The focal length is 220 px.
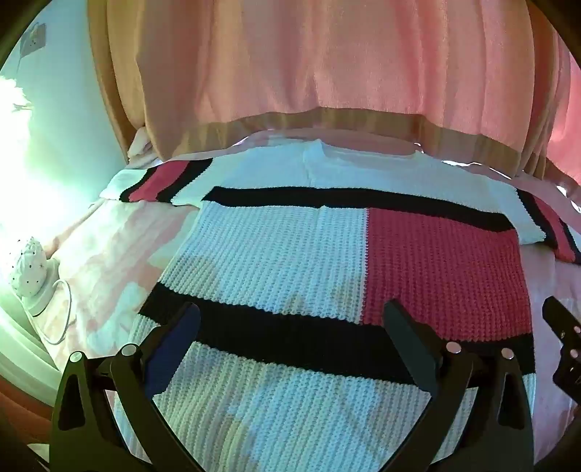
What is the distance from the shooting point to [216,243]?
0.249 meters

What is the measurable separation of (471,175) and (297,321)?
388 millimetres

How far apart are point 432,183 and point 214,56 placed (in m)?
0.455

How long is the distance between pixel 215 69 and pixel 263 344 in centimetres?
46.8

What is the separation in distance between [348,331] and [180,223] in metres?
0.274

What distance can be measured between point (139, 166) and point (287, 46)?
472mm

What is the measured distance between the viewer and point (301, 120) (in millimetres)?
439

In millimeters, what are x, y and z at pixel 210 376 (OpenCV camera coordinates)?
(-66, 116, 150)

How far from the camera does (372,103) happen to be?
0.369 metres

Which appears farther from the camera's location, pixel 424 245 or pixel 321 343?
pixel 424 245

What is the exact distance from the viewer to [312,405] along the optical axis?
130mm

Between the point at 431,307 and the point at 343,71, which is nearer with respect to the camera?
the point at 431,307

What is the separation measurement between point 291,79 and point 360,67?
135 millimetres

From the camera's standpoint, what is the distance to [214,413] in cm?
12.7

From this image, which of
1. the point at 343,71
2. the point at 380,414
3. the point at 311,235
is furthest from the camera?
the point at 343,71

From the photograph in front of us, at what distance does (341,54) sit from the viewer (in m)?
0.297

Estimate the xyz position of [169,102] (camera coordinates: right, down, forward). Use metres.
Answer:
(-0.261, -0.287, 0.366)

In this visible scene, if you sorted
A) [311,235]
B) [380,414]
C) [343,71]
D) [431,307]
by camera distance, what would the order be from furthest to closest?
1. [343,71]
2. [311,235]
3. [431,307]
4. [380,414]

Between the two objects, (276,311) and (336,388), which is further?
(276,311)

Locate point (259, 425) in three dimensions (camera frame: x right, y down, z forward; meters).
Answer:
(-0.024, 0.139, 0.120)

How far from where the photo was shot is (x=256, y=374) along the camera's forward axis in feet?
0.493

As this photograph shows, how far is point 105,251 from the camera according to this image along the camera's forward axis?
288 millimetres

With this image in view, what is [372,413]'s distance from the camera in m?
0.118
